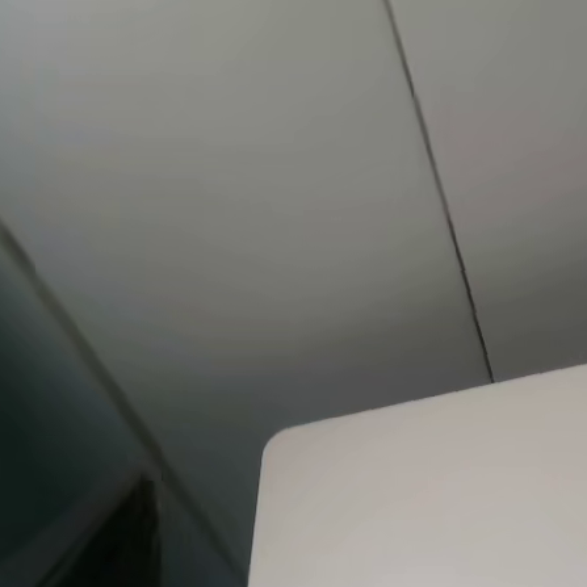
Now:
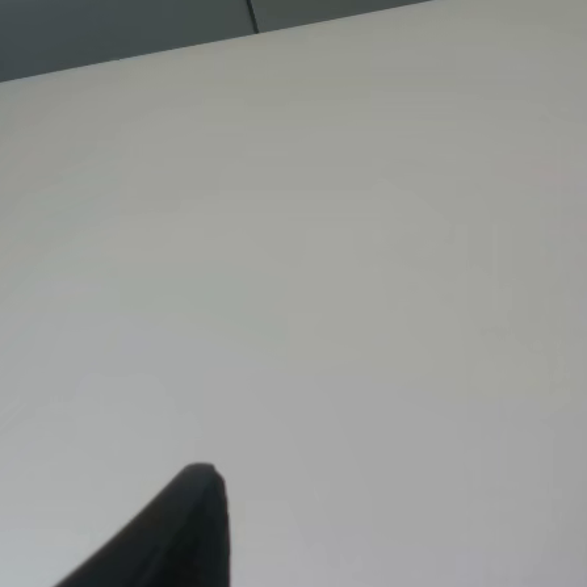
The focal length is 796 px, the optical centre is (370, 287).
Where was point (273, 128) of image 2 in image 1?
[520, 486]
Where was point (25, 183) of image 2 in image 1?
[328, 533]
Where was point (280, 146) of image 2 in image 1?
[528, 505]
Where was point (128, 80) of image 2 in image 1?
[396, 434]
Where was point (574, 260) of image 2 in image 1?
out of view
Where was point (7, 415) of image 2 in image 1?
out of view
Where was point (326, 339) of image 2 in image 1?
out of view
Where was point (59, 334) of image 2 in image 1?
out of view
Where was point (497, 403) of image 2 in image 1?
out of view
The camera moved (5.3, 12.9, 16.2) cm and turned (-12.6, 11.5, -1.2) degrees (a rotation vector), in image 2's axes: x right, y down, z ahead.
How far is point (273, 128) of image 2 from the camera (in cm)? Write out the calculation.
In image 1: (520, 486)
Lens distortion: small
Without the rotation = (520, 486) rotated by (12.6, -11.5, 1.2) degrees = (354, 306)
Disparity in y = 306 - 128 = 178 px
Pixels from centre = 306 - 287 = 19 px
Depth = (focal length · move down - pixels from centre · move ahead) / disparity = (796 · 12.9 - 19 · 16.2) / 178 = (10268.4 - 307.8) / 178 = 9960.6 / 178 = 56.0 cm
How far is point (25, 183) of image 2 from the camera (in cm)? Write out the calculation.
In image 1: (328, 533)
Lens distortion: small
Without the rotation = (328, 533) rotated by (12.6, -11.5, 1.2) degrees = (165, 352)
Disparity in y = 352 - 183 = 169 px
Pixels from centre = 352 - 287 = 65 px
Depth = (focal length · move down - pixels from centre · move ahead) / disparity = (796 · 12.9 - 65 · 16.2) / 169 = (10268.4 - 1053) / 169 = 9215.4 / 169 = 54.5 cm
